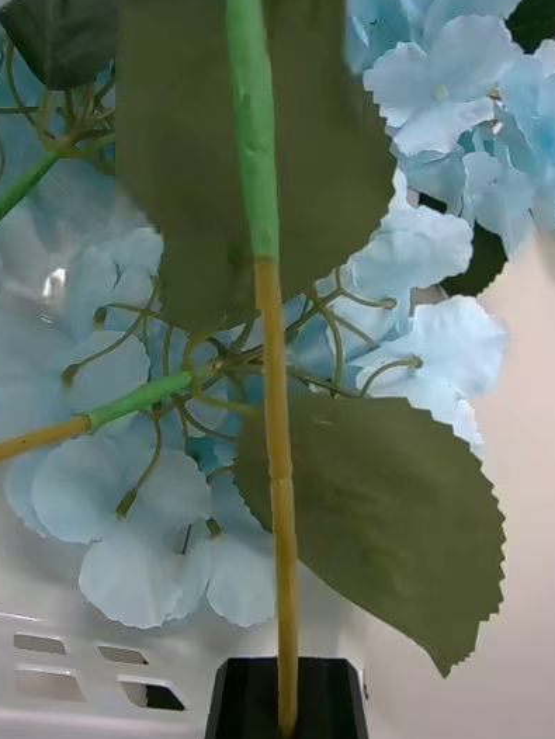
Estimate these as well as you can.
Please determine how far apart the blue flowers @ 423,259 and pixel 190,527 are.
Answer: Roughly 12.1 cm
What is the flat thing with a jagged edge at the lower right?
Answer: It is a green leaf, apparently from an artificial plant.
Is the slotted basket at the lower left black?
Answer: No, it's white.
Find which of pixel 198,625 and pixel 492,496 lies farther from the camera.
Answer: Pixel 198,625
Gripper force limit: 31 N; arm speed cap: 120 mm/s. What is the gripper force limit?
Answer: 31 N
What's the camera-distance offset of pixel 509,568 beyond the blue flowers @ 423,259?
Answer: Roughly 11.3 cm
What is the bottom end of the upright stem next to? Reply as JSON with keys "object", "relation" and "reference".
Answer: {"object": "upright stem's bottom end", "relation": "next to", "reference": "black gripper part"}
